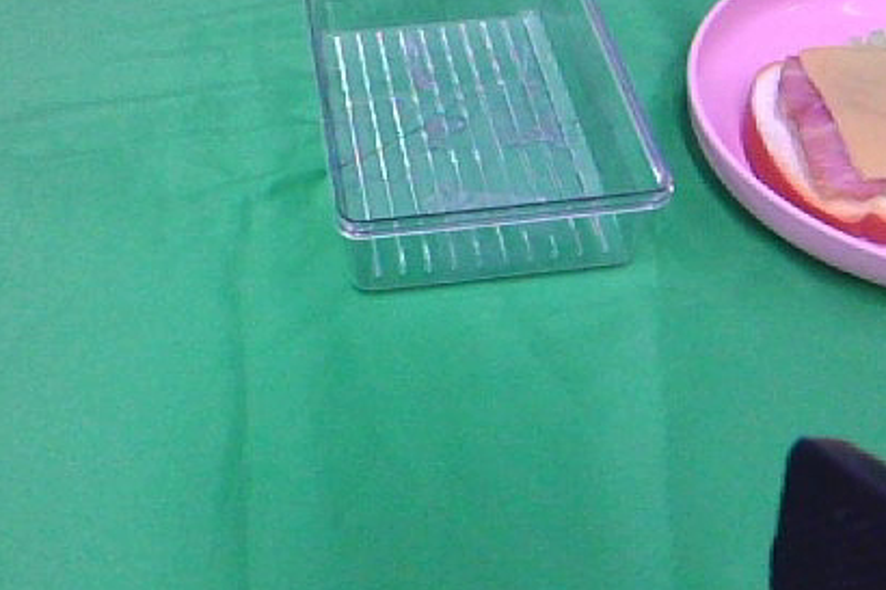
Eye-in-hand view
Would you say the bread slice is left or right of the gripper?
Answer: Right.
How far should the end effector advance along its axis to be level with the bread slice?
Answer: About 12.1 inches.
